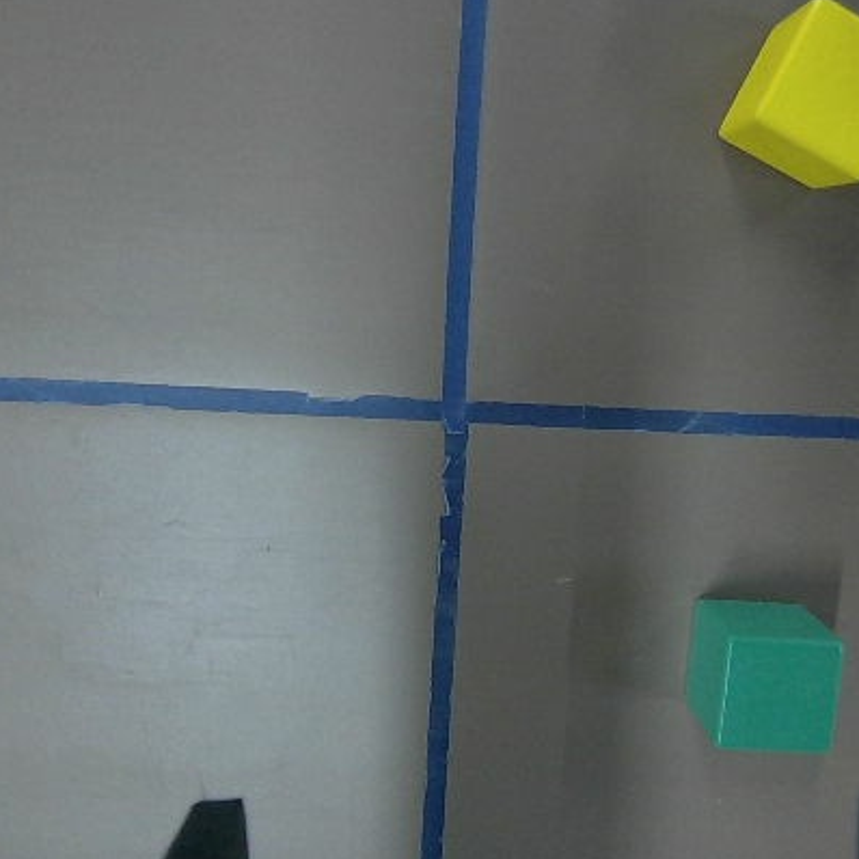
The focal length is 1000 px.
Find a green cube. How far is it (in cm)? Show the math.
Location: (767, 676)
Edges: (686, 670), (839, 681)
Size in pixels = sqrt((839 - 686)^2 + (681 - 670)^2) = 153 px
Real size ≈ 6.6 cm
Depth = focal length * real size / size in pixels = 1000 * 6.6 / 153 = 43.1 cm
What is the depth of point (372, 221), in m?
0.41
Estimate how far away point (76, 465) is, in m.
0.43
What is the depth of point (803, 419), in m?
0.44
